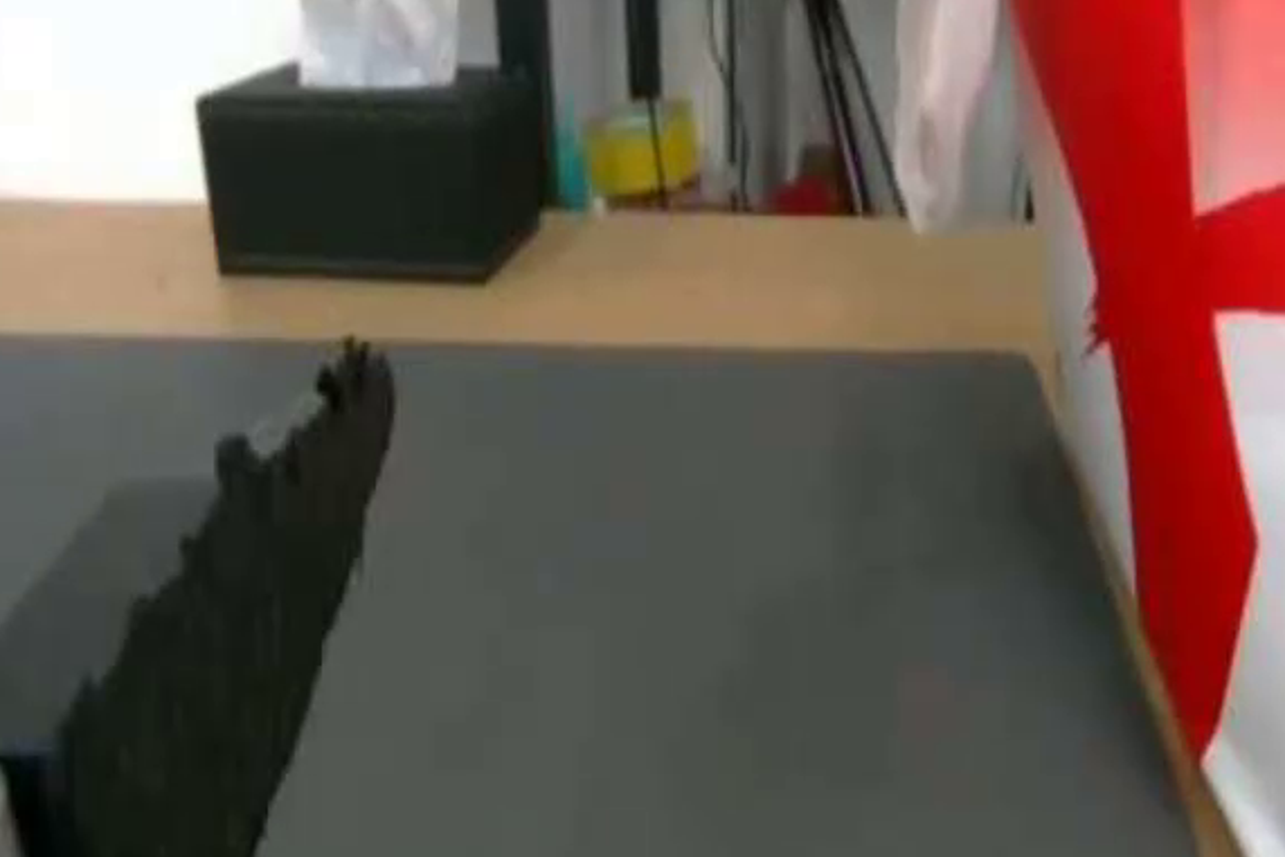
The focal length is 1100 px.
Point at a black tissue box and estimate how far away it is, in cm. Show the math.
Pixel: (338, 185)
Endpoints: (206, 169), (544, 177)
Apparent size = √((544 − 206)² + (177 − 169)²) = 338 px
Physical size ≈ 22.8 cm
Distance = focal length × physical size ÷ apparent size = 1100 × 22.8 ÷ 338 = 74.2 cm
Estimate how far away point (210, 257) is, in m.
0.797
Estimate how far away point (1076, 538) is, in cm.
47.2
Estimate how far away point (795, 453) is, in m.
0.536
